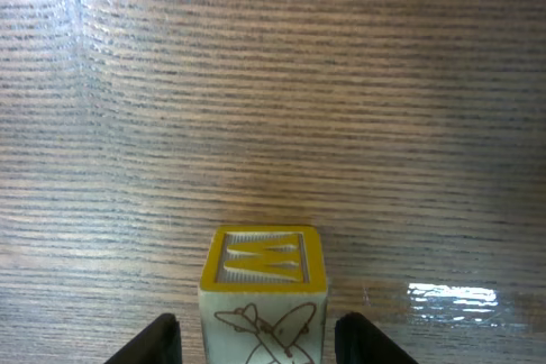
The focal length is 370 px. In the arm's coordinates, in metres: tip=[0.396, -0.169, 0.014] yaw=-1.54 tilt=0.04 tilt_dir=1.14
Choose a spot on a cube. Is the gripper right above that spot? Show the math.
Cube: at (264, 285)
Spot straight below the gripper: (259, 332)
Gap right in the picture ≈ 0.002 m
Gap up in the picture ≈ 0.018 m
Picture right, in the arm's axes = (cos(yaw), sin(yaw)) = (cos(-1.54), sin(-1.54)) = (0.031, -1.000)
Picture up, in the arm's axes = (-sin(yaw), cos(yaw)) = (1.000, 0.031)
Move = gap right × picture right + gap up × picture up = 0.002 × (0.031, -1.000) + 0.018 × (1.000, 0.031) = (0.018, -0.001) m
New position = tip + move = (0.396, -0.169) + (0.018, -0.001) = (0.414, -0.170) m
Distance to move = √(0.018² + (-0.001)²) = 0.018 m
Lined up (within 0.02 m)? 0.018 < 0.02, so yes
